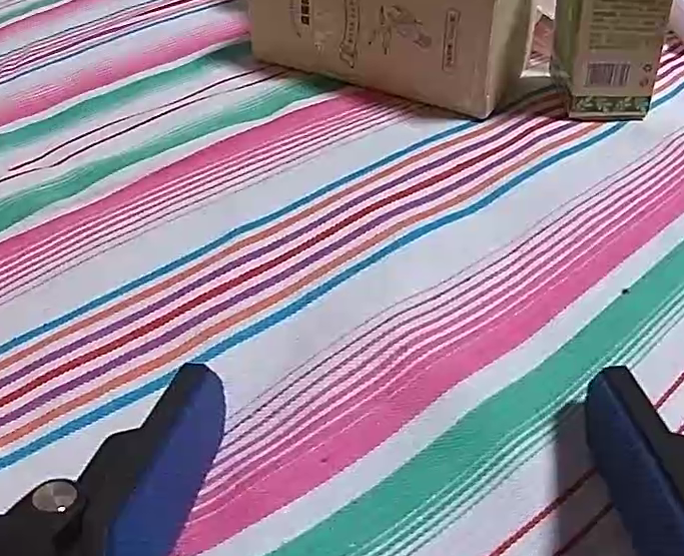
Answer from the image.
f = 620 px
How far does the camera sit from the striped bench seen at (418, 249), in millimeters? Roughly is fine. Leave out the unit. 156
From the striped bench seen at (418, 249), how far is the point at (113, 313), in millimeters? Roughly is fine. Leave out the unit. 79
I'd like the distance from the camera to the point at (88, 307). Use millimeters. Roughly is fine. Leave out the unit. 148
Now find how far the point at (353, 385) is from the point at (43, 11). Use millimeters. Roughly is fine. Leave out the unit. 275
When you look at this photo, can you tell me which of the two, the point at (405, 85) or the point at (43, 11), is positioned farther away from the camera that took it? point at (43, 11)
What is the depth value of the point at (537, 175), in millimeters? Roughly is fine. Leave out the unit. 173
